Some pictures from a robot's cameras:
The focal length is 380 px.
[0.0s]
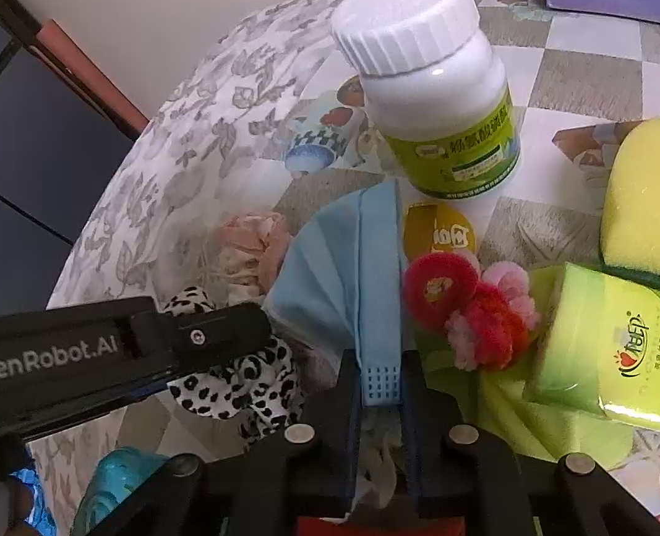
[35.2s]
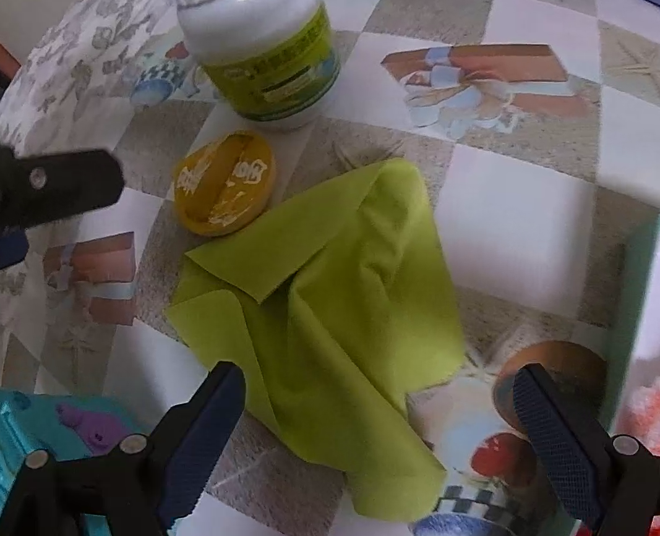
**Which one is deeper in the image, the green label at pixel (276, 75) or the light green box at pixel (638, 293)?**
The green label.

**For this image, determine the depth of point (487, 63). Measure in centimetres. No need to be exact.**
About 16 cm.

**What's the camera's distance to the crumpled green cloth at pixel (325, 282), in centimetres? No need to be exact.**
About 14 cm.

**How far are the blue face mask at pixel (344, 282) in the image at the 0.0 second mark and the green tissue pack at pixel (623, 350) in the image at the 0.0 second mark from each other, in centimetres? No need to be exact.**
About 9 cm.

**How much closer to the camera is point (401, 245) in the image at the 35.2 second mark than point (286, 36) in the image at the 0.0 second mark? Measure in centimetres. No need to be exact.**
24 cm.

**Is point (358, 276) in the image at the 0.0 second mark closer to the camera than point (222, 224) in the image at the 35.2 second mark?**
Yes.

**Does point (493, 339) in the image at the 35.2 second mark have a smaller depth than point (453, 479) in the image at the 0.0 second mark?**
No.

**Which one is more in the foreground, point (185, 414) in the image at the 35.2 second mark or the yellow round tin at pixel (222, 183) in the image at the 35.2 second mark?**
Point (185, 414) in the image at the 35.2 second mark.

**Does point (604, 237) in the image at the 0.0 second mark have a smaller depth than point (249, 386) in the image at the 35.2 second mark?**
Yes.

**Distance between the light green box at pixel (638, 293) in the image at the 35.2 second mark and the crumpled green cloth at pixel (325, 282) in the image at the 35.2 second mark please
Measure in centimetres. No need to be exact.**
About 11 cm.

